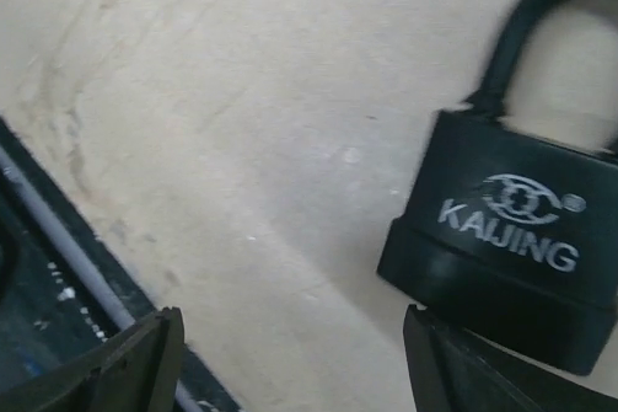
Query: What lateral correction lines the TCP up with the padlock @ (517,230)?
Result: right: 5.1 centimeters
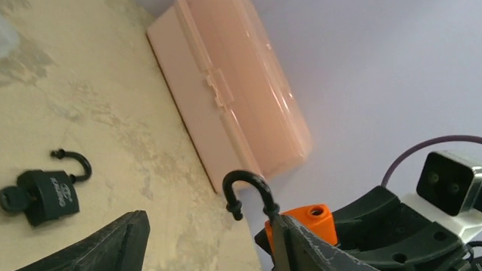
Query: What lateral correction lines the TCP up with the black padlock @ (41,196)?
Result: left: 17.4 centimeters
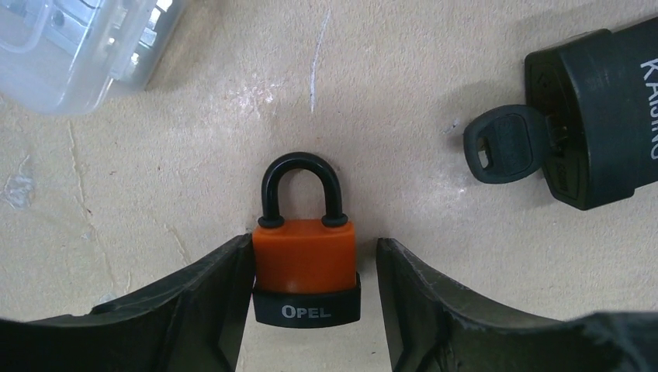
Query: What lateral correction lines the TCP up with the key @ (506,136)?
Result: right: 6.7 centimeters
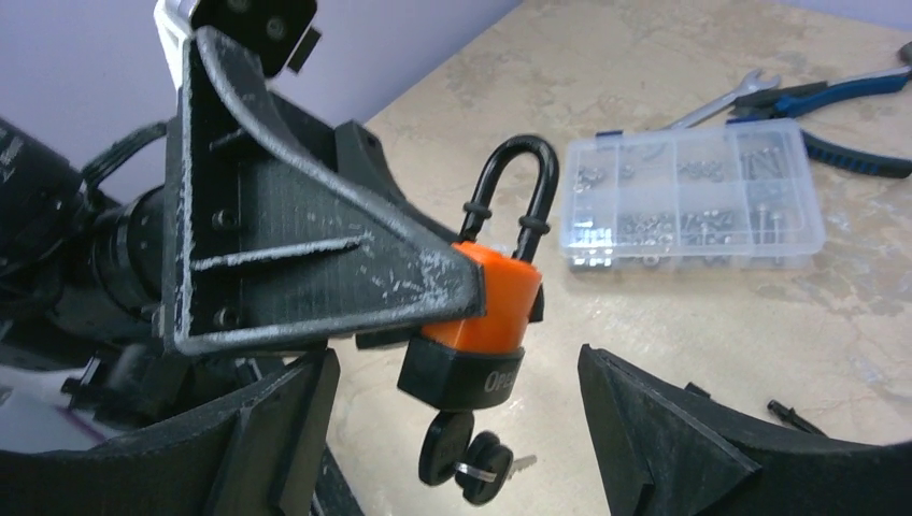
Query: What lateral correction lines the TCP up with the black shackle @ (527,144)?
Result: right: 2.3 centimeters
